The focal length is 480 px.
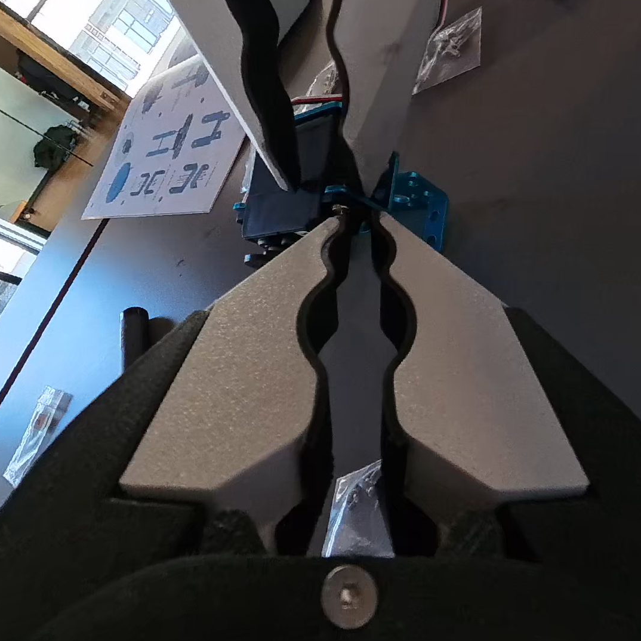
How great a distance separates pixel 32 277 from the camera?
0.572 meters

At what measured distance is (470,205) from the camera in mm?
176

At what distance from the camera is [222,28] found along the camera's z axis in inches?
4.50

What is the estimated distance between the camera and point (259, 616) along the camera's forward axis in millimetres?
54

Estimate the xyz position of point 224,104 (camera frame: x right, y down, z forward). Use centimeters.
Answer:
(-7.6, -18.0, 37.8)

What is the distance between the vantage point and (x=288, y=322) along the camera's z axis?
3.71 inches

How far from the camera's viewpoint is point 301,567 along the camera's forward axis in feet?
0.187

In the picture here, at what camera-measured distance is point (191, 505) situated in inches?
2.70

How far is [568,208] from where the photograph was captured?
14.7cm

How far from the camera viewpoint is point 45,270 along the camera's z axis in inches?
21.61
